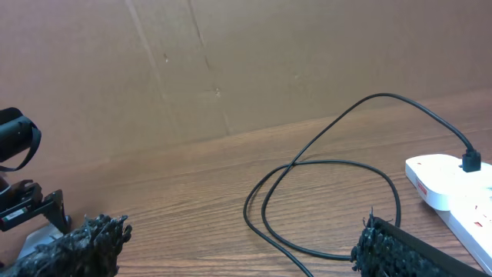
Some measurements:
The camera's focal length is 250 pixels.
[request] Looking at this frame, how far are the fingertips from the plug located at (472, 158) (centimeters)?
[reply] 28.6 centimeters
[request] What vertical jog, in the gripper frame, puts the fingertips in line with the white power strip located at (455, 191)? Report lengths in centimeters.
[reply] 8.6 centimeters down
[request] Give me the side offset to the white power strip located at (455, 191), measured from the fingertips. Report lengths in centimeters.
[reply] 21.9 centimeters to the right
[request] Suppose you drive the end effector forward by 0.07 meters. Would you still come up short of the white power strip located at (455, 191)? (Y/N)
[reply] Y
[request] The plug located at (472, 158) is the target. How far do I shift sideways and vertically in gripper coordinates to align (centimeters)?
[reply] 23.5 centimeters to the right, 5.5 centimeters down
